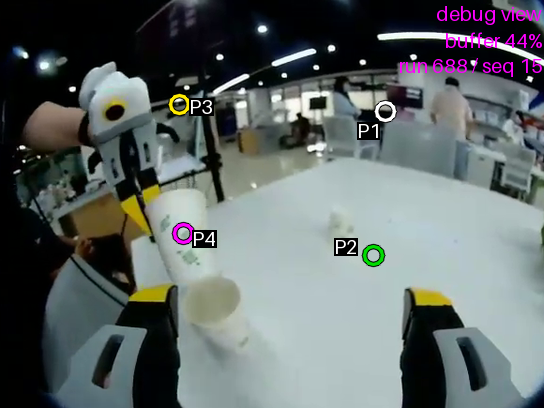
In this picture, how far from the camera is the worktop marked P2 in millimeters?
361 millimetres
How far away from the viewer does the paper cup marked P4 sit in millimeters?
162 millimetres
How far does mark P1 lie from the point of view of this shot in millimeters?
4150 millimetres
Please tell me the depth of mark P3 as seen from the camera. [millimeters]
5139 millimetres
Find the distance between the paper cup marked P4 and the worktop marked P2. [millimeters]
357 millimetres
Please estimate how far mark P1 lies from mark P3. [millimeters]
5905 millimetres
